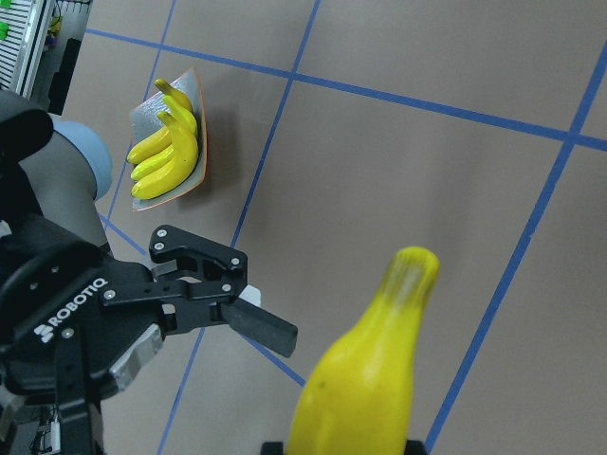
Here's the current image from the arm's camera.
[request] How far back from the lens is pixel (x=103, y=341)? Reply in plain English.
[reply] Somewhere near 0.193 m.
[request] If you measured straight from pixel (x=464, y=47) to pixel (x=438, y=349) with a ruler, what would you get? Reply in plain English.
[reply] The distance is about 0.349 m.
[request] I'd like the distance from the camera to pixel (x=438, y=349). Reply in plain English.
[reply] That's 0.492 m.
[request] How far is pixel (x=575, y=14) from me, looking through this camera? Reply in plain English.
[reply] Estimated at 0.441 m.
